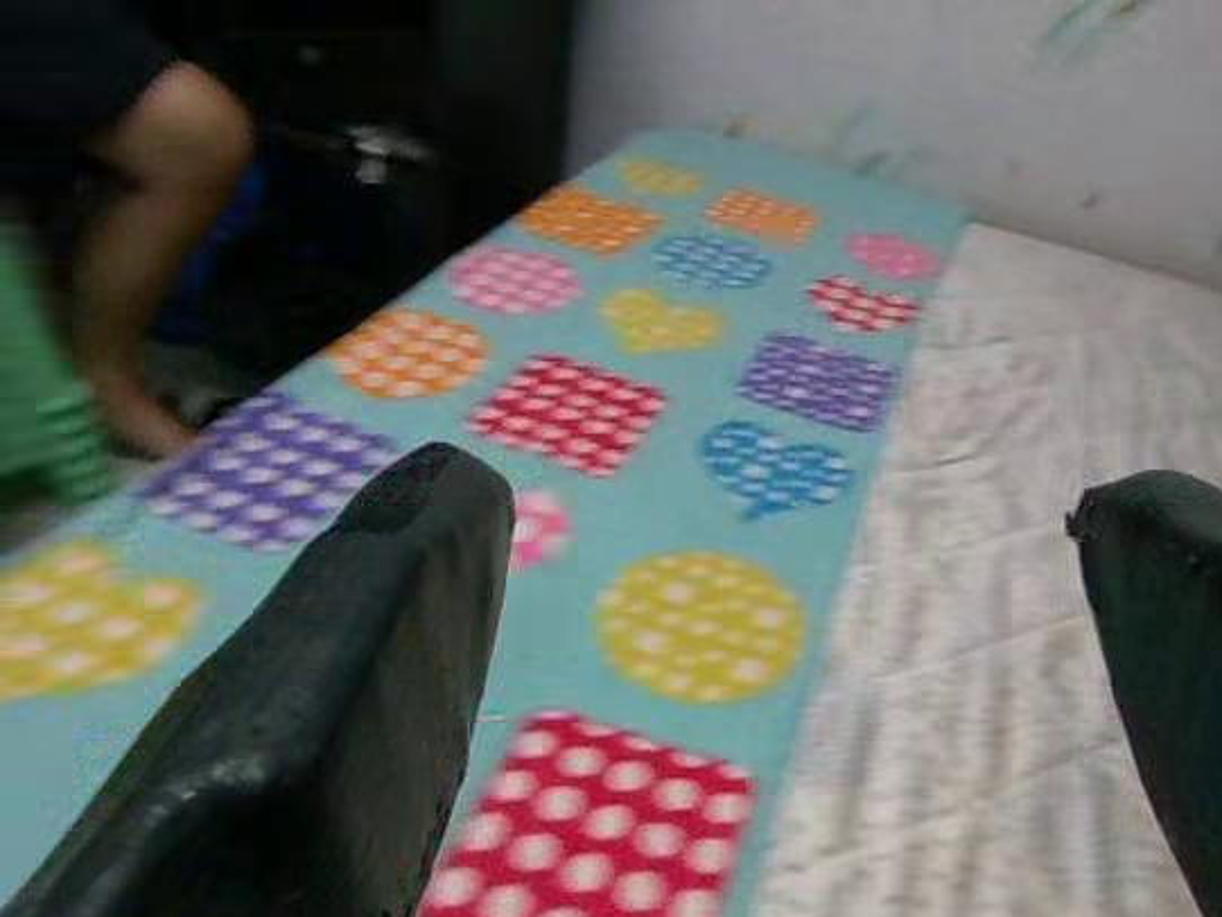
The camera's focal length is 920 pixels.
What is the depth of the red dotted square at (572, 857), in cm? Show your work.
Physical size ≈ 13.3 cm
Edges: (466, 822), (721, 907)
Size in the image = √((721 − 466)² + (907 − 822)²) = 269 px
Distance = focal length × physical size ÷ size in the image = 920 × 13.3 ÷ 269 = 45.5 cm
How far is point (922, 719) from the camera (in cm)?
56.2
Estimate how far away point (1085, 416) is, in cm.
90.0
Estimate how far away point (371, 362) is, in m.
0.770
